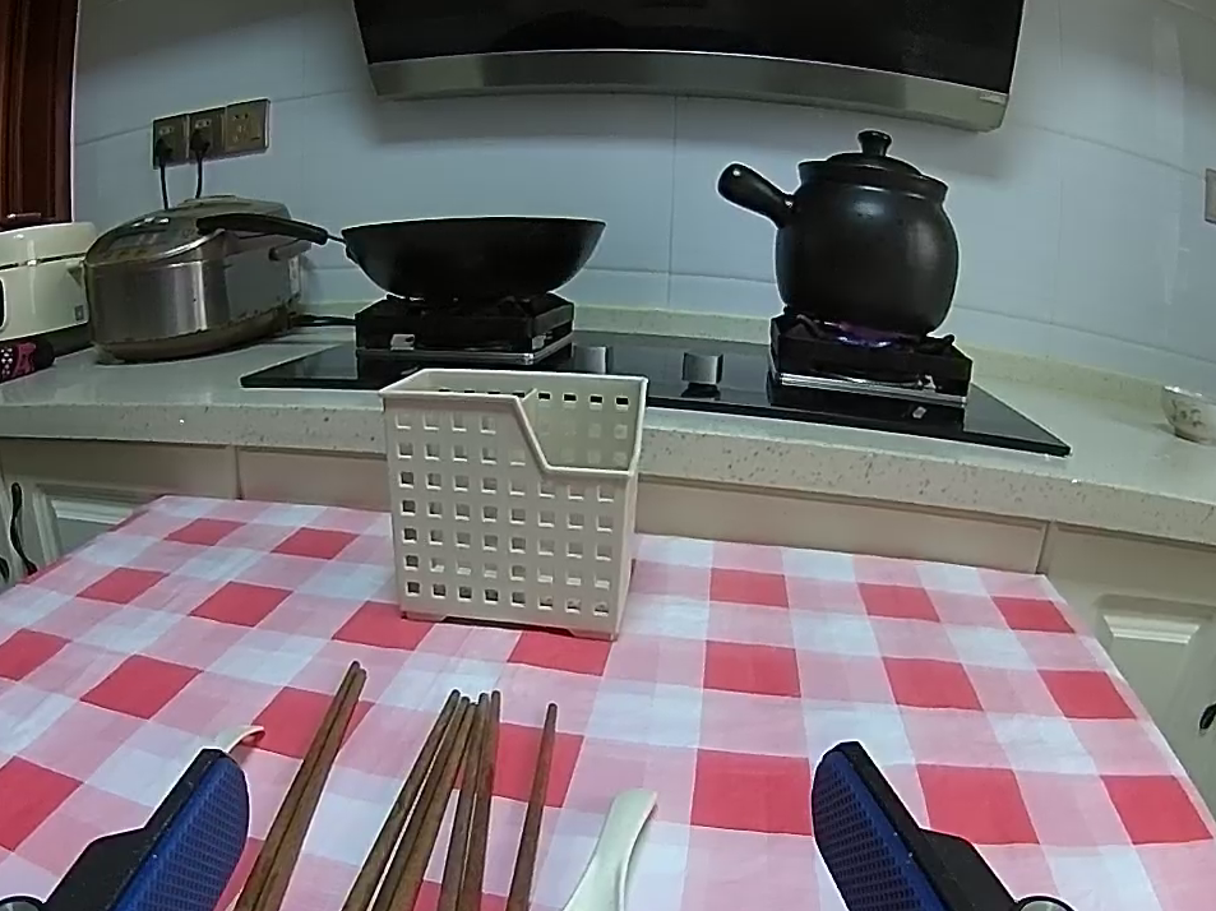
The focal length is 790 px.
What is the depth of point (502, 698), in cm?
41.5
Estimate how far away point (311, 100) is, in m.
1.107
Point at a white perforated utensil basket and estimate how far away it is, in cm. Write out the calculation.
Location: (514, 472)
Edges: (390, 486), (634, 508)
Span in the image = √((634 − 390)² + (508 − 486)²) = 245 px
Real span ≈ 14.4 cm
Depth = focal length × real span ÷ span in the image = 790 × 14.4 ÷ 245 = 46.4 cm
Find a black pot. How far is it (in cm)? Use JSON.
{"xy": [869, 248], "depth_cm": 69.6}
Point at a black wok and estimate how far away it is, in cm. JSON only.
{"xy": [458, 259], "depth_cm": 78.2}
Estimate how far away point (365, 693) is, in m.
0.417
